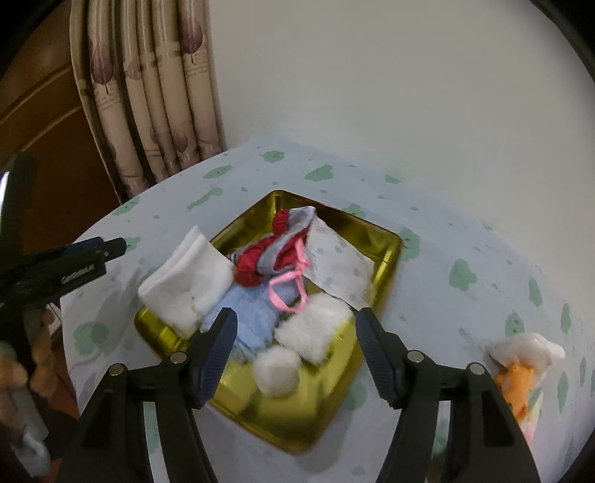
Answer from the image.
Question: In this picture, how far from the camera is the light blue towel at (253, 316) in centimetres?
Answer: 19.1

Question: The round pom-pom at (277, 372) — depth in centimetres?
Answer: 16.1

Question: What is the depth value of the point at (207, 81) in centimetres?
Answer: 54.1

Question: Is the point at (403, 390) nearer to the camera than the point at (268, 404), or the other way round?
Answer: point at (403, 390)

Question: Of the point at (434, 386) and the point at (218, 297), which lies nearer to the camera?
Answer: point at (434, 386)

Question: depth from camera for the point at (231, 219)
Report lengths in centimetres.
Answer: 32.9

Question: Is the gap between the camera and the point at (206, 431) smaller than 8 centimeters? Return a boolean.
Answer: False

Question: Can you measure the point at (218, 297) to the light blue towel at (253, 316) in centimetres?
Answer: 3.7

